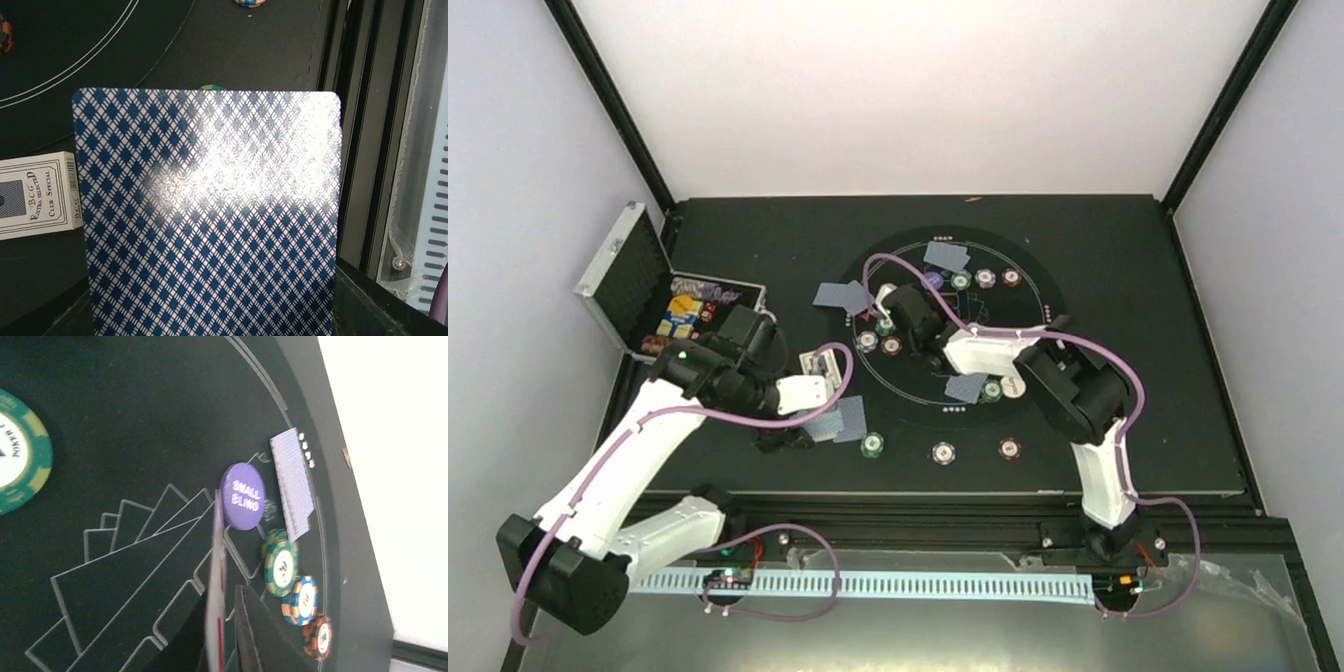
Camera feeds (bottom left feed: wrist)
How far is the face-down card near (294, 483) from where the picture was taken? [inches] Approximately 9.7 in.
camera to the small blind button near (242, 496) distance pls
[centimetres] Its depth is about 18.8 cm.
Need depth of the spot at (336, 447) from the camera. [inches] The camera is 13.9 in from the spot at (336, 447).
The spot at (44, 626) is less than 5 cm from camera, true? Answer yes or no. no
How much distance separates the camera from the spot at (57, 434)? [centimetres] 10.7 cm or so.
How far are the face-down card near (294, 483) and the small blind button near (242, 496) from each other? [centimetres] Best guess: 7.9 cm.
